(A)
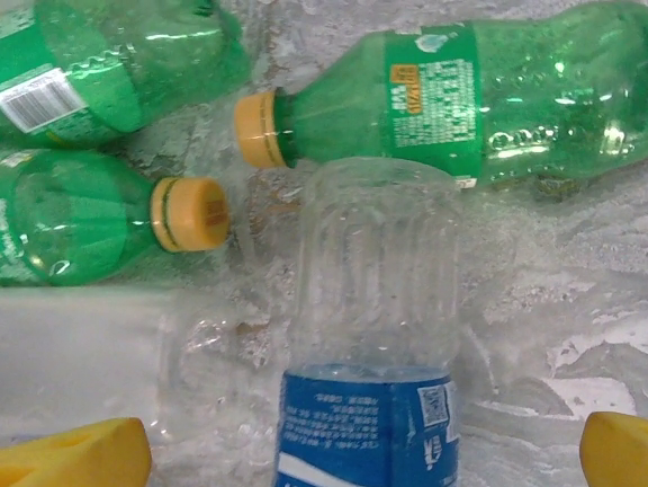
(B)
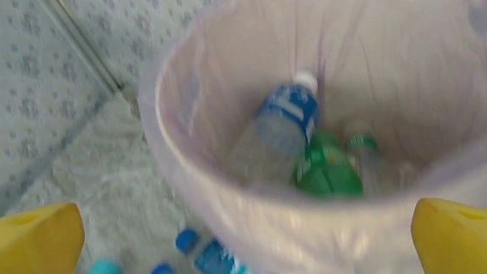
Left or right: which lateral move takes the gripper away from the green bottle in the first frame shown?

Left.

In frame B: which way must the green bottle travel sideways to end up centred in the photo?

Left.

